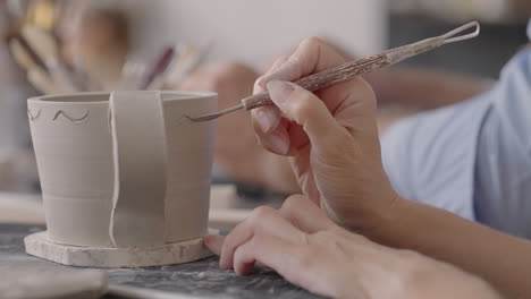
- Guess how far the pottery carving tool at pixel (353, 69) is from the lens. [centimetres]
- Approx. 71.6 cm
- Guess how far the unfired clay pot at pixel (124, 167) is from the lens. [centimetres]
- Approx. 68.3 cm
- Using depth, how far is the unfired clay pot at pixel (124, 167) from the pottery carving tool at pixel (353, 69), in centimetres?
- Approx. 13.8 cm
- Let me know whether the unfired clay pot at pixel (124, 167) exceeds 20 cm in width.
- No
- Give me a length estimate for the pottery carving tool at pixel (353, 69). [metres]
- Approx. 0.167 m
